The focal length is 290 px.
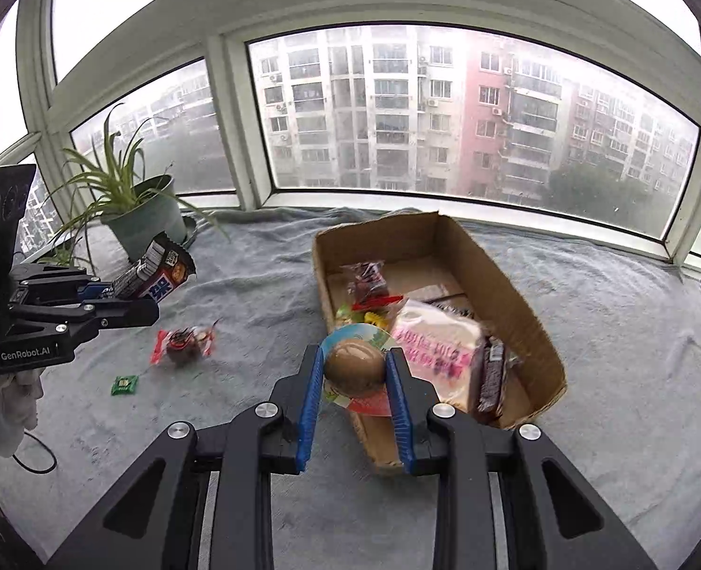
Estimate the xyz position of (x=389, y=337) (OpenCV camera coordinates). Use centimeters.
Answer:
(1.8, 2.4, 12.9)

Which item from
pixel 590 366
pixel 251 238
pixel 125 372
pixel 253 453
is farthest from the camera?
pixel 251 238

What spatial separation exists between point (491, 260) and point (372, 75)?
0.987ft

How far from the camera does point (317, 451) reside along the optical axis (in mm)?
211

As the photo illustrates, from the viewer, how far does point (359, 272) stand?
0.311m

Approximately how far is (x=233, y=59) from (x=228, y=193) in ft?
0.897

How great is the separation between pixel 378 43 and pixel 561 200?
1.249ft

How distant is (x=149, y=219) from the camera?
1.182 ft

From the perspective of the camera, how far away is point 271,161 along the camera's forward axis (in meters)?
0.465

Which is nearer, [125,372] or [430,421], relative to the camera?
[430,421]

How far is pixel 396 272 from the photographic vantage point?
13.88 inches

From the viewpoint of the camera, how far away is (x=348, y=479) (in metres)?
0.193

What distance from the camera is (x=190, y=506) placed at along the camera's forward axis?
0.156 feet

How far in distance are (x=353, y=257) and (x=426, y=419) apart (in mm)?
284

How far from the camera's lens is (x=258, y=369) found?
27.2 centimetres

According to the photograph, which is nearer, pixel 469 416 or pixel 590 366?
pixel 469 416

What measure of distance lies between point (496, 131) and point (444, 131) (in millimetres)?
80

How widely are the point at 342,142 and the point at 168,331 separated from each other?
1.224ft

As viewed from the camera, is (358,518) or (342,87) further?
(342,87)

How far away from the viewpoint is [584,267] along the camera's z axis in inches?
13.18

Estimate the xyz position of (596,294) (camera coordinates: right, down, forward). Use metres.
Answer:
(0.341, 0.014, 0.298)

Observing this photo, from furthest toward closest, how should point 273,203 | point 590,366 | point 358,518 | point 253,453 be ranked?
point 273,203 → point 590,366 → point 358,518 → point 253,453

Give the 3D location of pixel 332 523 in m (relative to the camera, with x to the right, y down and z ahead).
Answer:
(-0.014, 0.181, 0.165)
